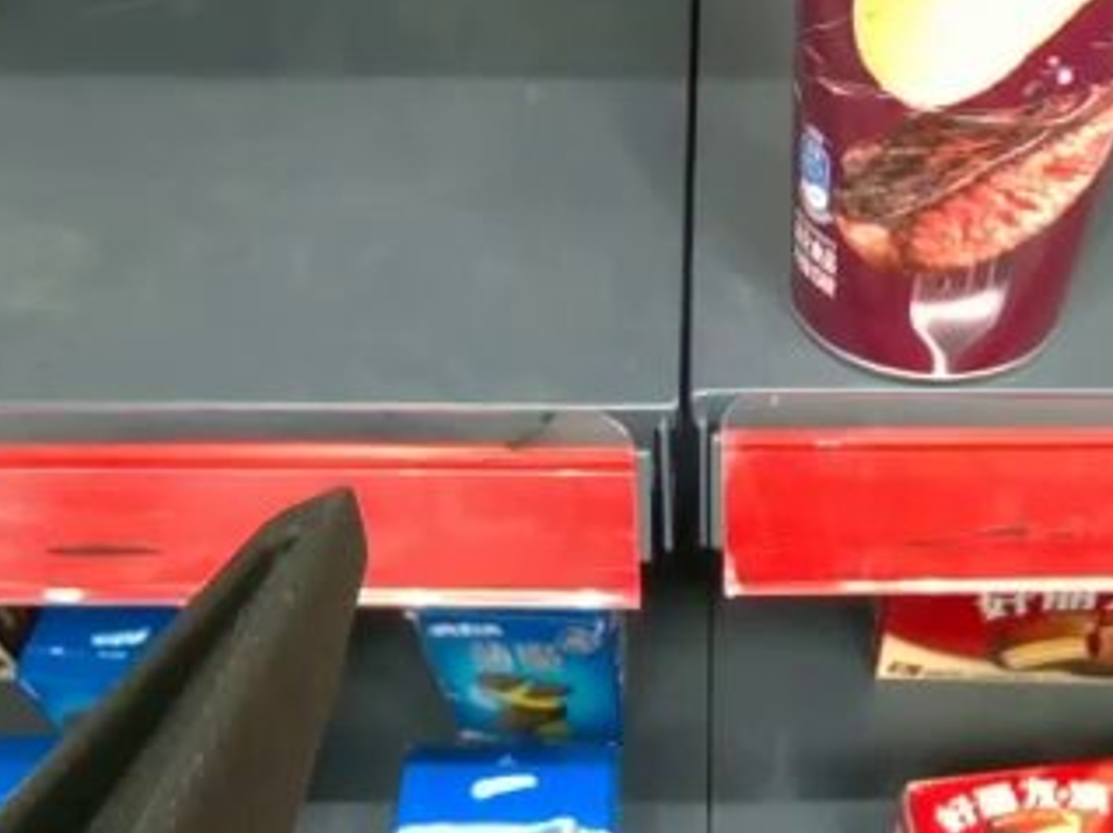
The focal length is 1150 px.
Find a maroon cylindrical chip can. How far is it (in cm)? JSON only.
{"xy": [971, 36], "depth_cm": 21.3}
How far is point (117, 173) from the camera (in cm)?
32.4
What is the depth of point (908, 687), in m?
0.72
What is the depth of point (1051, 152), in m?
0.24
